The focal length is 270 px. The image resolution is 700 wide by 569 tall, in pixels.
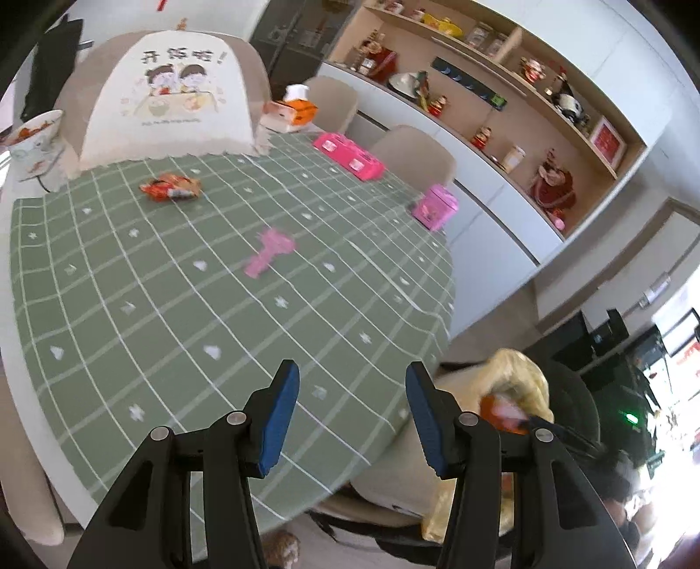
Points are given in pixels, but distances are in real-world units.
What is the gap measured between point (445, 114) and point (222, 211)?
1472 mm

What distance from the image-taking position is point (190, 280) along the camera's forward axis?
25.6cm

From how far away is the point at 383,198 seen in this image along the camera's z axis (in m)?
0.59

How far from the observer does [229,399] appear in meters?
0.21

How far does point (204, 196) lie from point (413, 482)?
0.47 metres

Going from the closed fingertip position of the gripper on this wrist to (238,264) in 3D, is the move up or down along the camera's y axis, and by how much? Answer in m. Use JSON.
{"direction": "up", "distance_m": 0.072}

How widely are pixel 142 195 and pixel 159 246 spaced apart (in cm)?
11.0

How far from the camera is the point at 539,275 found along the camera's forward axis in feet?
10.55

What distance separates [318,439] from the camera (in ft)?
0.75

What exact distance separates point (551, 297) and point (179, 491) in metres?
3.53

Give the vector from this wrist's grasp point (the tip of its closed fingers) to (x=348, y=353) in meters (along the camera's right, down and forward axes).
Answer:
(-0.003, 0.031, 0.173)

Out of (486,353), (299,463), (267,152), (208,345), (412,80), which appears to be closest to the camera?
(299,463)

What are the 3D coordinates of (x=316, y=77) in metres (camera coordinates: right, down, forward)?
(-0.186, -1.156, 1.069)

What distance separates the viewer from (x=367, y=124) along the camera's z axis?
1235mm

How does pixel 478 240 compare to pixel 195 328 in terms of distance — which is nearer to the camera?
pixel 195 328

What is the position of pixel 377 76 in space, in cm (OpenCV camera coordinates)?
(15.9, -133.6, 123.6)

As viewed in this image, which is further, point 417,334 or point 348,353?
point 417,334

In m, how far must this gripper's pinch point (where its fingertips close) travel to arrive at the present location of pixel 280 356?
0.15

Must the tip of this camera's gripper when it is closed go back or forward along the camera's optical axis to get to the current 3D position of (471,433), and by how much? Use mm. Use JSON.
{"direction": "back", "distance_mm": 62}

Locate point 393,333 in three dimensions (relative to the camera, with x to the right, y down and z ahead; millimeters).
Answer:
(55, 50, 356)

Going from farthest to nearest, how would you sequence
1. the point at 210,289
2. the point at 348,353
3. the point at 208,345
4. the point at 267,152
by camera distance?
the point at 267,152, the point at 348,353, the point at 210,289, the point at 208,345

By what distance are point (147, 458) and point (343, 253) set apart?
37.3 centimetres

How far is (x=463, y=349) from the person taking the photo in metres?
1.64

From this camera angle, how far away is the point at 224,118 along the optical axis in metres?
0.39

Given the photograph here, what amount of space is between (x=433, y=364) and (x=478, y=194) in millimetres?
1109

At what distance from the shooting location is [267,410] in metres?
0.08

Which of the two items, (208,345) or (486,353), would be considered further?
(486,353)
